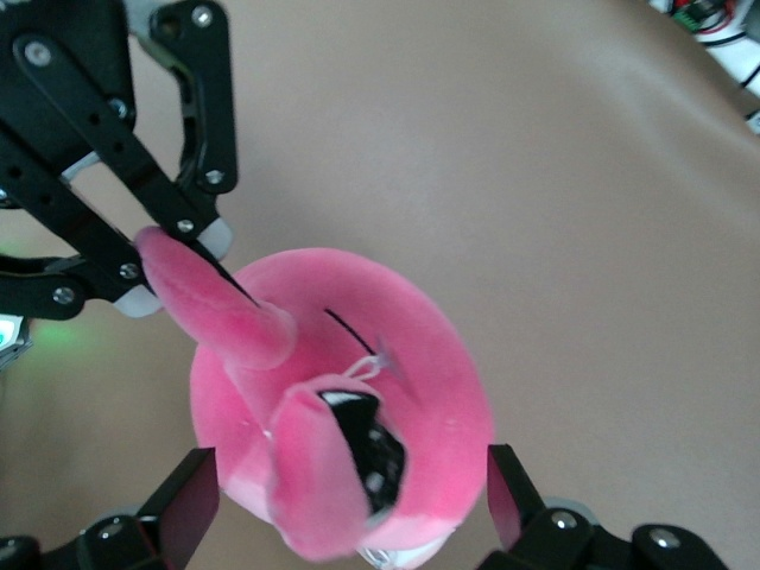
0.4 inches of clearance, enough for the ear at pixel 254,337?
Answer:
No.
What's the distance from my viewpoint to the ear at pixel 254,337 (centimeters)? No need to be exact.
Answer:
18 centimeters.
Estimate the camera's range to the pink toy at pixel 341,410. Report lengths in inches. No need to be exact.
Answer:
7 inches.
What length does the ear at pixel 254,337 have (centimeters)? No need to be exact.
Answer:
6 centimeters.
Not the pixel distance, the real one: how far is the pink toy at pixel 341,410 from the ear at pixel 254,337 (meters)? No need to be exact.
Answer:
0.04 meters.
